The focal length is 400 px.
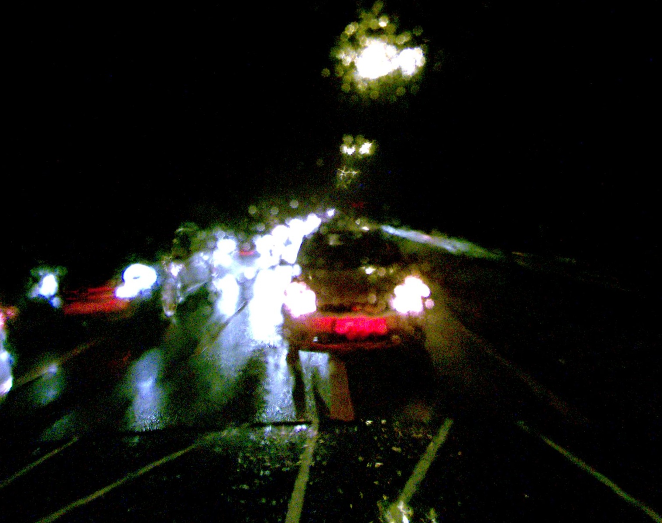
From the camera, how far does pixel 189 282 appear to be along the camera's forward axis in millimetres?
7486

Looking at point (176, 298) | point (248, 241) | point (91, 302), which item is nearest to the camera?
point (91, 302)

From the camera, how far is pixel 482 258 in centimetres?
939

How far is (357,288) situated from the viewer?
4521 millimetres

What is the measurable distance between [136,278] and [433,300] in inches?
208

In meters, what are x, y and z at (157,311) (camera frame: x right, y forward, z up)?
(-2.65, 6.08, -0.77)

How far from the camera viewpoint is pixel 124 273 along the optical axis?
5817 mm

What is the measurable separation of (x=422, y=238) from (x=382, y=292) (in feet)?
35.7

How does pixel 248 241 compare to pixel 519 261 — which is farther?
pixel 248 241

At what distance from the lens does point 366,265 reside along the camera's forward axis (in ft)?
20.4

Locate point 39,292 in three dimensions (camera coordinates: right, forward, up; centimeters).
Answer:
(-424, 571, -45)

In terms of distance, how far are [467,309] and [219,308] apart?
4.57m

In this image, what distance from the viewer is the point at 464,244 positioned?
10378mm

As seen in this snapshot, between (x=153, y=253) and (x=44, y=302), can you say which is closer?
(x=44, y=302)

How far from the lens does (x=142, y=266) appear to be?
20.2 feet

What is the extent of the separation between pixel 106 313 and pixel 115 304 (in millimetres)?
184

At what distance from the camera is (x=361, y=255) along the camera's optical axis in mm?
6100

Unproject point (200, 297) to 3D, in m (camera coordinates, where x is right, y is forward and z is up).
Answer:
(-2.90, 8.85, -0.80)

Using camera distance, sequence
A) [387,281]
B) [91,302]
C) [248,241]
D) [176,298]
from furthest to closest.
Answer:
[248,241] > [176,298] > [91,302] > [387,281]

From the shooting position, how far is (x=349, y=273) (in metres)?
5.81

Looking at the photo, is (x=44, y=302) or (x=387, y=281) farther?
(x=44, y=302)

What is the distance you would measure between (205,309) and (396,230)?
14269 mm

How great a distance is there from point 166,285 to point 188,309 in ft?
5.01
